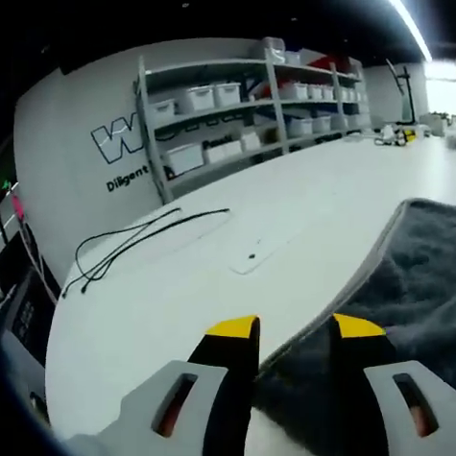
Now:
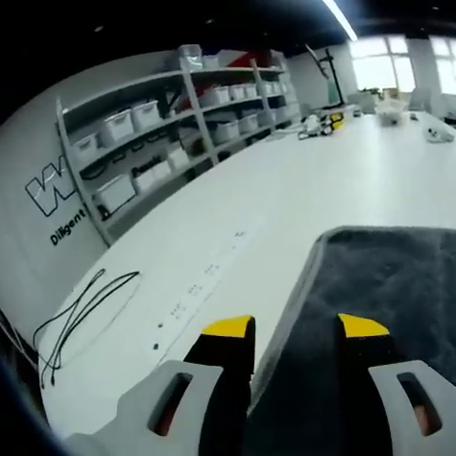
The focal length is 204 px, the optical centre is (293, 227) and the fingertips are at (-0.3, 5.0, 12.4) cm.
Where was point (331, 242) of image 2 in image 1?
[412, 206]
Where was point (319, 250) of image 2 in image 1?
[401, 211]
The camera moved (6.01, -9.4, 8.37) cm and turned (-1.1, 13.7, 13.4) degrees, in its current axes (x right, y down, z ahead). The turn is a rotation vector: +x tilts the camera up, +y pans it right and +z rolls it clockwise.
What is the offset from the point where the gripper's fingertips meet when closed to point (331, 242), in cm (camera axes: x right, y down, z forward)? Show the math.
Match in image 1: (412, 206)
Lens distortion: too large to triangulate
Depth ≈ 25.4 cm
Right of the camera = (x - centre x) * depth / focal length = (331 - 293) * 25.4 / 204 = 4.7 cm
Down from the camera = (y - centre y) * depth / focal length = (242 - 227) * 25.4 / 204 = 1.9 cm
From the fingertips = (right, down, depth) - fingertips = (4.7, 1.9, 25.4) - (-0.3, 5.0, 12.4) = (5.0, -3.1, 13.0) cm
Would the fingertips close on that exact spot? no
